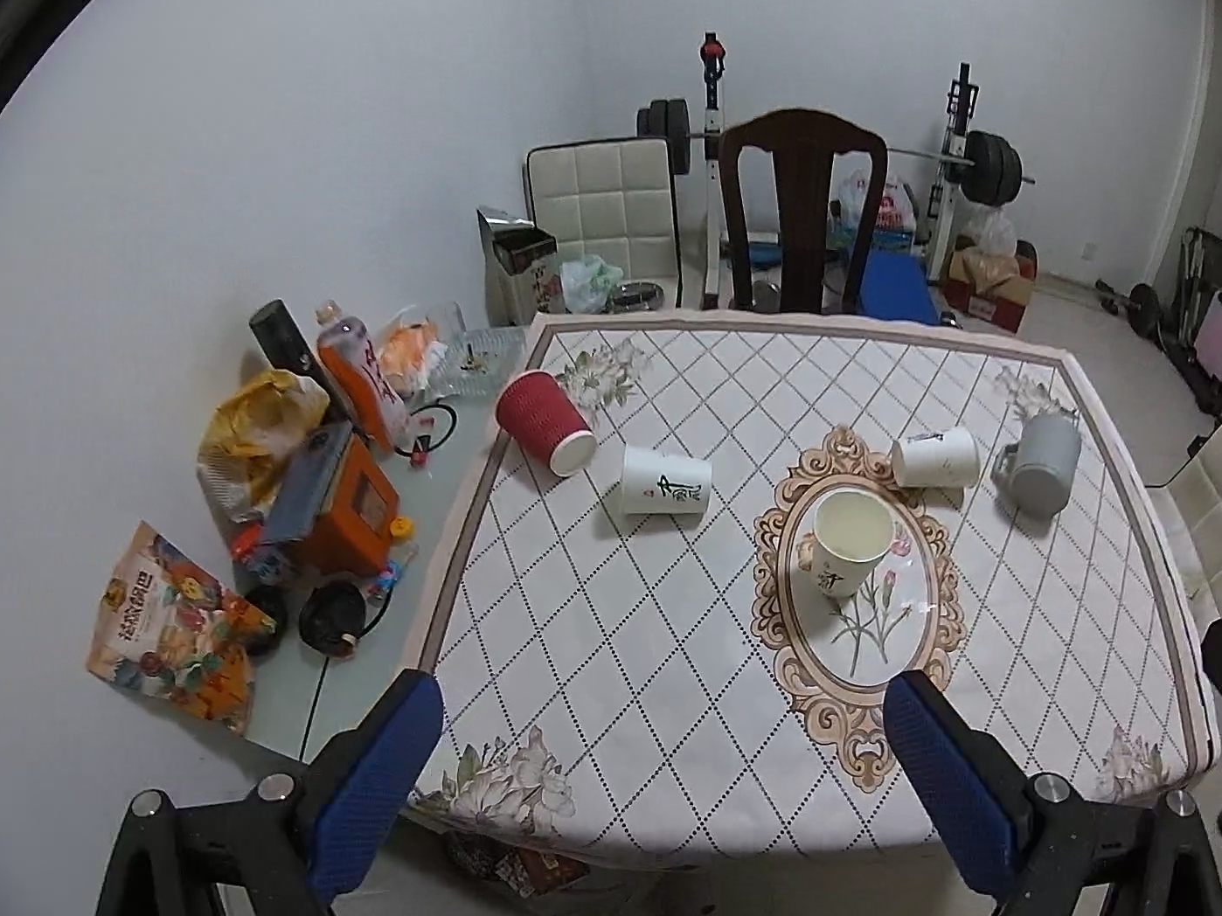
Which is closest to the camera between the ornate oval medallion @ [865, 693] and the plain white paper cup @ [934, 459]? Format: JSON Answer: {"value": "ornate oval medallion"}
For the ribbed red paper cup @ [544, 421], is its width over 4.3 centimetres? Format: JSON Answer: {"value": true}
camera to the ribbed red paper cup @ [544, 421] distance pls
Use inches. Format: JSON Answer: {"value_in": 22.7}
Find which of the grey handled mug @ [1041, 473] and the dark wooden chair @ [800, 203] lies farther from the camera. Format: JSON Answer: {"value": "dark wooden chair"}
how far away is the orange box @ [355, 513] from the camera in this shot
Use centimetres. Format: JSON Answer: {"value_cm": 50.8}
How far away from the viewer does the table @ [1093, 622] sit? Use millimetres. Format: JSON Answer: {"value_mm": 436}
